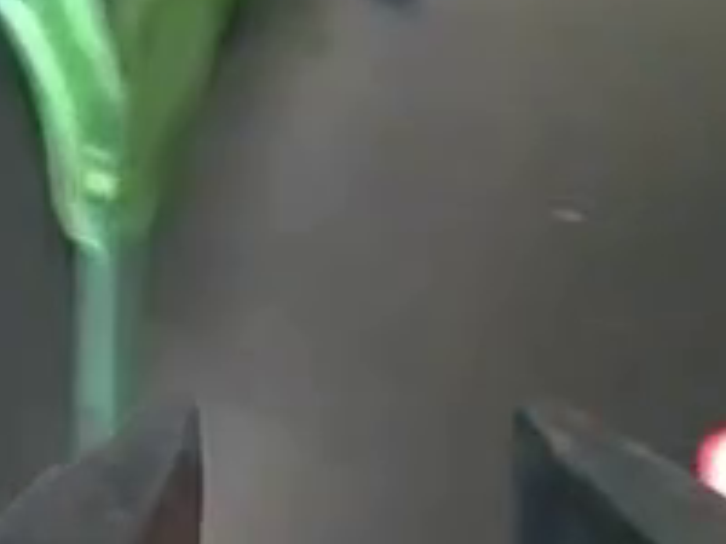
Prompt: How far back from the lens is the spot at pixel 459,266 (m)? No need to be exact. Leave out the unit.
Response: 0.30

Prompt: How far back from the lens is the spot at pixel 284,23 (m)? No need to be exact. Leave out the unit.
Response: 0.33

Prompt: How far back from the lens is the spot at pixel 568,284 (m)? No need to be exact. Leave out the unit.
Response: 0.31

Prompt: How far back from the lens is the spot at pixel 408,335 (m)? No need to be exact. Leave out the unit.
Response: 0.29

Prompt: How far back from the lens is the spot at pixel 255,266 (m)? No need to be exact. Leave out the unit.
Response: 0.28

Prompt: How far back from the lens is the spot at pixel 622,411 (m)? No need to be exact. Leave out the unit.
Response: 0.29

